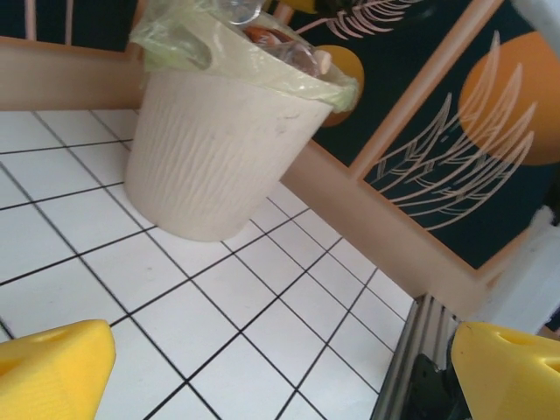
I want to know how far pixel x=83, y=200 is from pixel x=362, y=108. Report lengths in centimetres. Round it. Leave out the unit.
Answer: 57
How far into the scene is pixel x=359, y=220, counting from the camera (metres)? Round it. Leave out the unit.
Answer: 0.82
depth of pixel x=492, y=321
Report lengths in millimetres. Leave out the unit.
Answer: 402
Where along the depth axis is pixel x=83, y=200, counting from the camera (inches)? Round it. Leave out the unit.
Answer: 19
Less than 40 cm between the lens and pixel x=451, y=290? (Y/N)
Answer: N.
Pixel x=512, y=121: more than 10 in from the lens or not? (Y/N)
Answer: Y.
